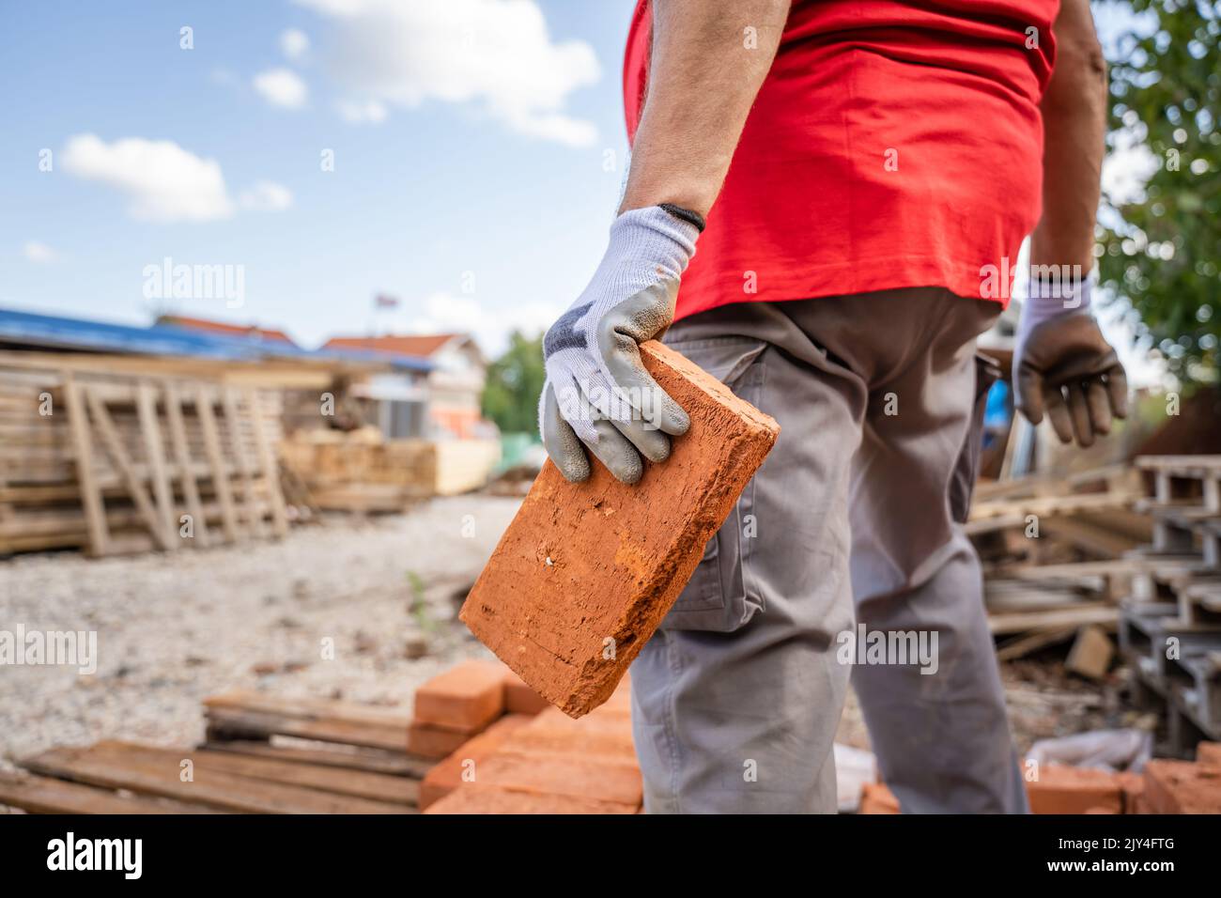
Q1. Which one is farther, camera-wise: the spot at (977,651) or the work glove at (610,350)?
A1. The spot at (977,651).

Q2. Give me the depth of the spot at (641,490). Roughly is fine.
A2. Roughly 26 inches.

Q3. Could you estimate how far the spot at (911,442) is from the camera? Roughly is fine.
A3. Roughly 34 inches.

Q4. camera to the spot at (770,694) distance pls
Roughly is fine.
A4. Roughly 27 inches.

